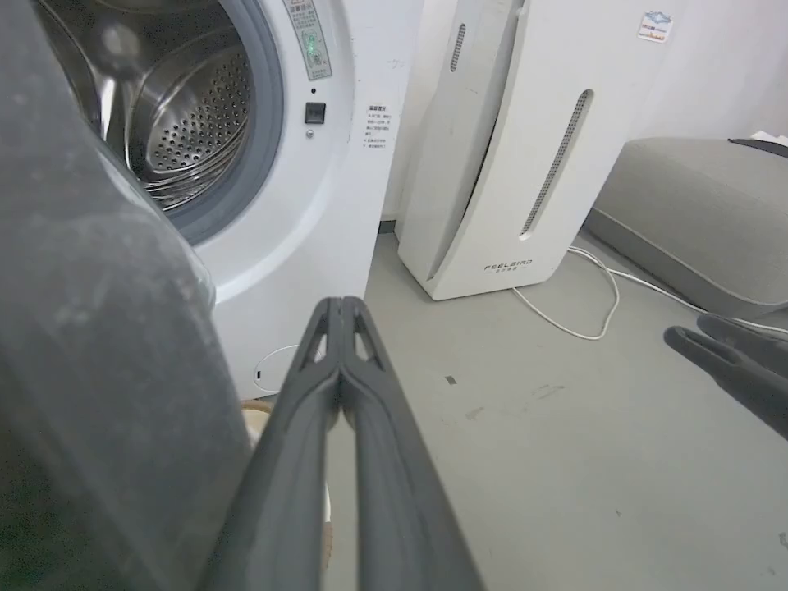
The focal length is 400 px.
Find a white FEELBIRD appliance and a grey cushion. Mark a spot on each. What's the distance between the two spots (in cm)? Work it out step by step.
White FEELBIRD appliance: pixel (555, 60), depth ≈ 63.5 cm
Grey cushion: pixel (752, 232), depth ≈ 84.4 cm
Gap in the image plane ≈ 61.8 cm
Depth gap = 84.4 − 63.5 = 20.9 cm
Distance = √(gap in the image plane² + depth gap²) = √(61.8² + 20.9²) = 65.2 cm
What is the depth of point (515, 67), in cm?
64.3
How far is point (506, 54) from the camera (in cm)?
67.4
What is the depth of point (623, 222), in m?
1.11
